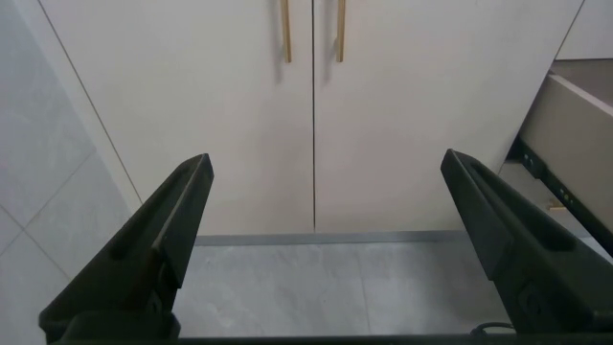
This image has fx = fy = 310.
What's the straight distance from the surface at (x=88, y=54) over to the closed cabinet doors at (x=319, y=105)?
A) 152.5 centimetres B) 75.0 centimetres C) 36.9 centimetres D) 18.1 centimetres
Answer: C) 36.9 centimetres
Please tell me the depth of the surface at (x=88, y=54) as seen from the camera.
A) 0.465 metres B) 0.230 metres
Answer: A) 0.465 metres
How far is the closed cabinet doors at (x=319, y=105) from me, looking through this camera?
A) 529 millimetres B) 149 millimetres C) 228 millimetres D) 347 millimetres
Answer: A) 529 millimetres
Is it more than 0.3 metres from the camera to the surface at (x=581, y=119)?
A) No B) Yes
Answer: B) Yes
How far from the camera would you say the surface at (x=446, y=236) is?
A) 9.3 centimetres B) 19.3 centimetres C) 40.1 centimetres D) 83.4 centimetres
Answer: D) 83.4 centimetres
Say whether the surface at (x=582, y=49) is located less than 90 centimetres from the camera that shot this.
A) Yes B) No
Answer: A) Yes
